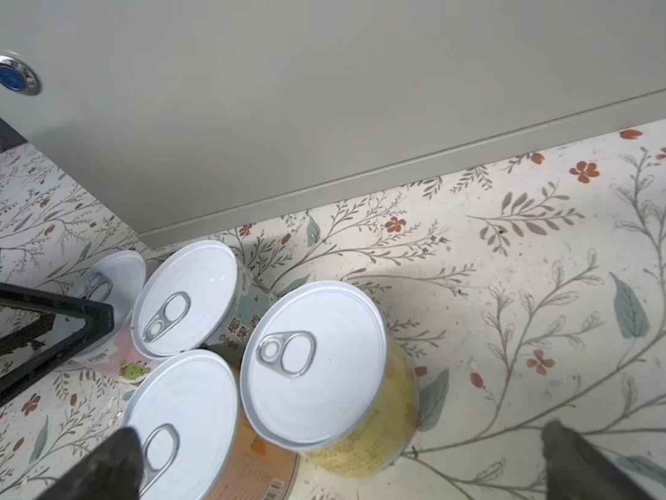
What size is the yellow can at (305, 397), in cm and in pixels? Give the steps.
Real size ≈ 7.3 cm
Edge pixels: (254, 427), (397, 345)
Size in pixels = √((397 − 254)² + (427 − 345)²) = 165 px
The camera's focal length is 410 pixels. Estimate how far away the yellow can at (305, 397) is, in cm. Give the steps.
Distance = focal length × real size ÷ size in pixels = 410 × 7.3 ÷ 165 = 18.1 cm
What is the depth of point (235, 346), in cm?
23.9
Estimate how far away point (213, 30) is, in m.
0.236
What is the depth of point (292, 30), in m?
0.235
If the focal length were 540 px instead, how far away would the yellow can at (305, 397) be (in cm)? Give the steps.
Distance = focal length × real size ÷ size in pixels = 540 × 7.3 ÷ 165 = 23.9 cm
